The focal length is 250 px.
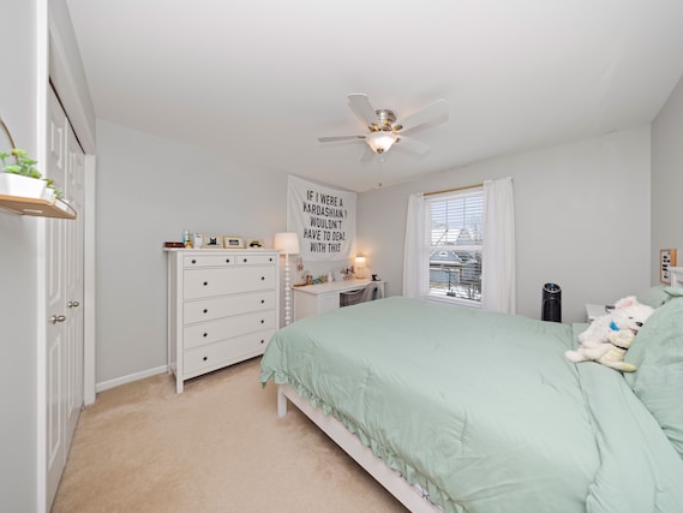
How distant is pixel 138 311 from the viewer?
2527 millimetres

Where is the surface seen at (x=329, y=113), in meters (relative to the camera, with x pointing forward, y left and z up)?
(2.09, 0.10, 1.17)

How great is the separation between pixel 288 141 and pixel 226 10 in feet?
4.52

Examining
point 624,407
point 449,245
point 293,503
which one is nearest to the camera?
point 624,407

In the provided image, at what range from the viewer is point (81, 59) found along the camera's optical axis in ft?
5.11

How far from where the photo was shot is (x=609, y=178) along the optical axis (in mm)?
2433

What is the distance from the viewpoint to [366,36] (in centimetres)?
137

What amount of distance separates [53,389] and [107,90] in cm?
197

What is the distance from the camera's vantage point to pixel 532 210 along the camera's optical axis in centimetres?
288

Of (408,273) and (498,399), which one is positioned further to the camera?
(408,273)

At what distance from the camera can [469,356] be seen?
1.42m

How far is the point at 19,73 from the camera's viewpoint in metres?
0.84

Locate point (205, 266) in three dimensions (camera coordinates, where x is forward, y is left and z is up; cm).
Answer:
(246, 130, -9)

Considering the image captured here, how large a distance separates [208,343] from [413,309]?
2.02 m

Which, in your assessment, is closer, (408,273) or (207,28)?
(207,28)

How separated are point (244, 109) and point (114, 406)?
2.64 m

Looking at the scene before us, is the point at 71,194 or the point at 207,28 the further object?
the point at 71,194

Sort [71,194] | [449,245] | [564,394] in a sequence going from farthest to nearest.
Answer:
1. [449,245]
2. [71,194]
3. [564,394]

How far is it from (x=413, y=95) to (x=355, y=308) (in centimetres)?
180

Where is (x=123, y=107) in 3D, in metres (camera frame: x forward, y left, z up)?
(2.08, 1.76, 1.20)

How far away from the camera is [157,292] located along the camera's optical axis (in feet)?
8.63

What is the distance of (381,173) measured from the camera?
3612 millimetres

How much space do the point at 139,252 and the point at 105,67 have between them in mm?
1534
